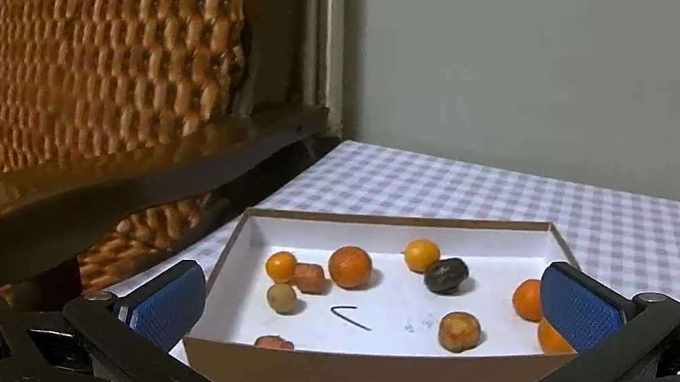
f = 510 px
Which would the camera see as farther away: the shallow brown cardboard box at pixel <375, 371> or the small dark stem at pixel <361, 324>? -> The small dark stem.
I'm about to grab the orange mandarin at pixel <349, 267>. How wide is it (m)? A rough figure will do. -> About 0.04 metres.
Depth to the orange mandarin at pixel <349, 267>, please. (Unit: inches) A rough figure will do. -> About 18 inches.
